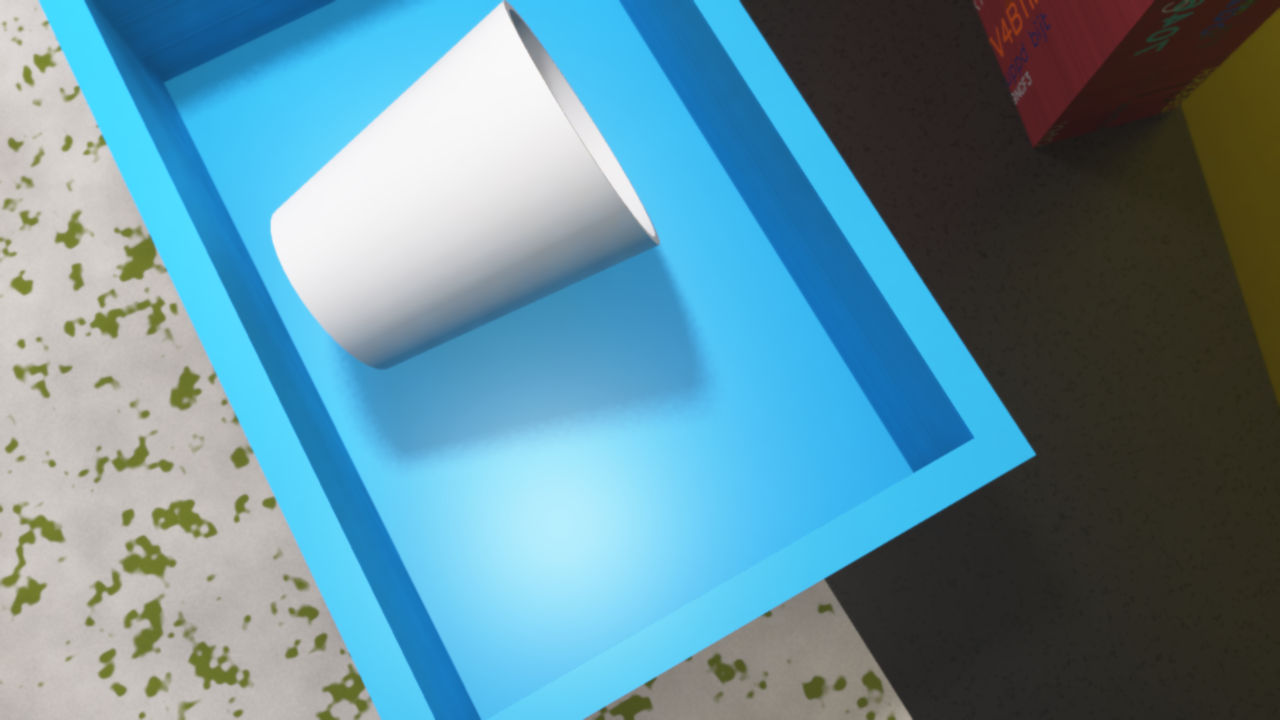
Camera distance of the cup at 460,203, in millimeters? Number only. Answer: 313
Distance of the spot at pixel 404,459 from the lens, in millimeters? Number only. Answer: 388
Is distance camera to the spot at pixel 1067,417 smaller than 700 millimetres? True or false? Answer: True.
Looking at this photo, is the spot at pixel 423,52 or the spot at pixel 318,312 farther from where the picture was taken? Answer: spot at pixel 423,52
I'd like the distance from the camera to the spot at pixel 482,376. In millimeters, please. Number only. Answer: 396
